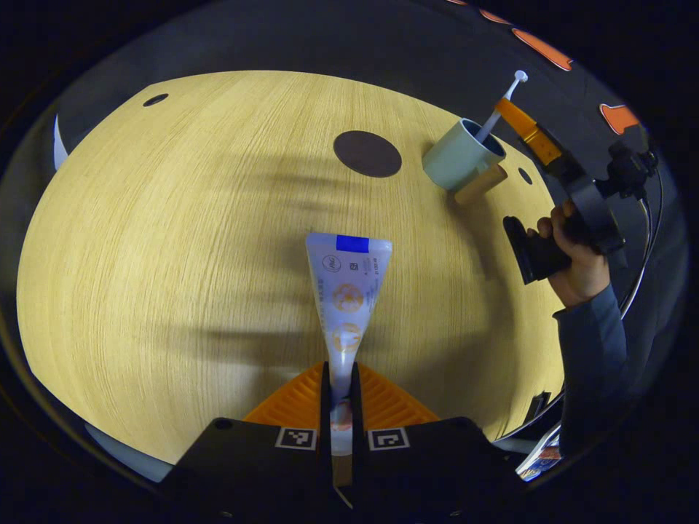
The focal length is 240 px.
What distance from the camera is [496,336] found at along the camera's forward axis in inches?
10.06

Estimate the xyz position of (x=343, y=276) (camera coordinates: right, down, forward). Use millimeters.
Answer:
(-4, 10, 133)

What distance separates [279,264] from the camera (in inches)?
8.28

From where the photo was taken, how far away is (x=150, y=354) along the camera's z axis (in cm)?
14.2

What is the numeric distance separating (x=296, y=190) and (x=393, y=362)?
231 mm

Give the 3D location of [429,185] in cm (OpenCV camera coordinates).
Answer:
(11.8, -12.6, 31.1)

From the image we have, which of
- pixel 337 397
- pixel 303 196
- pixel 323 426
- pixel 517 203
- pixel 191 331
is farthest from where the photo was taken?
pixel 517 203

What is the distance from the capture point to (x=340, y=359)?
0.123 metres

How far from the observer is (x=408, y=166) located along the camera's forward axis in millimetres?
313

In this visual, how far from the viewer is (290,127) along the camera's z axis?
0.277 m

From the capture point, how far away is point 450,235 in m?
0.286

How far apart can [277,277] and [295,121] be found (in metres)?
0.269

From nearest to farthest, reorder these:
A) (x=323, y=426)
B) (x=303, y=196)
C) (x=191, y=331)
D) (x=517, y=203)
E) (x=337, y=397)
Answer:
1. (x=323, y=426)
2. (x=337, y=397)
3. (x=191, y=331)
4. (x=303, y=196)
5. (x=517, y=203)

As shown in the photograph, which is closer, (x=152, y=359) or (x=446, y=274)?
(x=152, y=359)

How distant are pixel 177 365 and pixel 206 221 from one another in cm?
16.4

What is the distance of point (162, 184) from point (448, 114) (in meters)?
0.641

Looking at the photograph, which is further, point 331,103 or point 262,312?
point 331,103

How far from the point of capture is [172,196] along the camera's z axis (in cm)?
19.6

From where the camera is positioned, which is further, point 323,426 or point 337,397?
point 337,397

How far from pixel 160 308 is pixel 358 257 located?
190 millimetres

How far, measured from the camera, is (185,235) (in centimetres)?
19.0

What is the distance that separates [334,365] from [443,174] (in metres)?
0.314

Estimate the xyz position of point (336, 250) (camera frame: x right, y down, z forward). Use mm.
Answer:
(-7, -8, 136)
